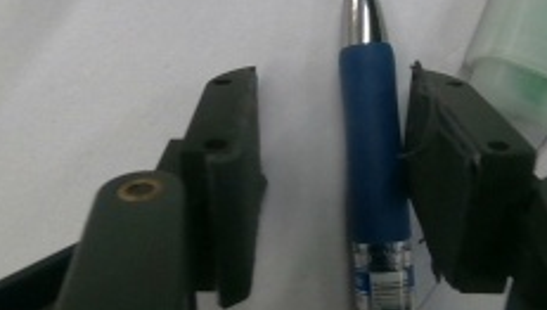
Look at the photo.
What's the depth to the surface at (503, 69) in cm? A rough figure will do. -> 9
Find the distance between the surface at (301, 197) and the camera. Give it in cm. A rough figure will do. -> 11
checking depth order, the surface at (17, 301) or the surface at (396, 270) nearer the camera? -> surface at (17, 301)
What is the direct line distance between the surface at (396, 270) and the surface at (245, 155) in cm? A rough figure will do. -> 4
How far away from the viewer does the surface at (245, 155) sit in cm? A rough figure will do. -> 8
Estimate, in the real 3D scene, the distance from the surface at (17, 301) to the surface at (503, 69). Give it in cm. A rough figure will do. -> 9
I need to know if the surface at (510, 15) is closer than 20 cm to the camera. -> Yes
